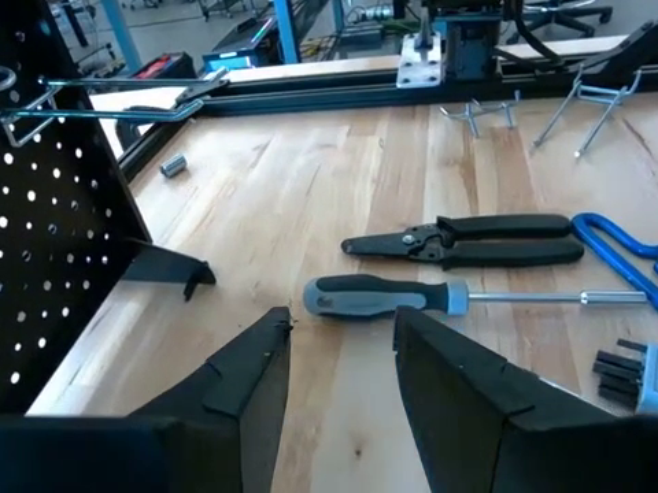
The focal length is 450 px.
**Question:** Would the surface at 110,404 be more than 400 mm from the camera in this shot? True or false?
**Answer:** False.

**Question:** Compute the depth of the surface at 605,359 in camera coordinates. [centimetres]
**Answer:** 24.0

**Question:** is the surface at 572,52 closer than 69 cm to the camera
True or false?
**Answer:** True.

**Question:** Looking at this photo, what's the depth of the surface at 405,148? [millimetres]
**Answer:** 452

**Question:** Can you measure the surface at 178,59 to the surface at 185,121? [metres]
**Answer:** 1.939

